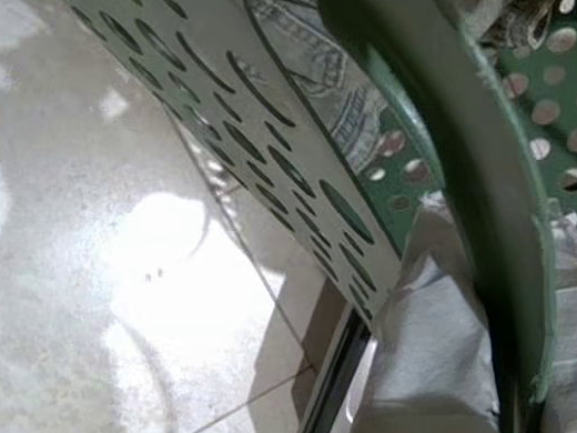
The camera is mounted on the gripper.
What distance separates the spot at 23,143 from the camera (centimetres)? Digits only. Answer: 74.7
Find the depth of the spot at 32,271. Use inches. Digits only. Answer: 29.6
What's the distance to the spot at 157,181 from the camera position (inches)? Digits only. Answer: 29.8
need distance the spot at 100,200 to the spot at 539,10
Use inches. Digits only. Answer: 20.1
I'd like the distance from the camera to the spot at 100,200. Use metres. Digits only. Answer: 0.753
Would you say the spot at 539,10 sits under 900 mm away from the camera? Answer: yep
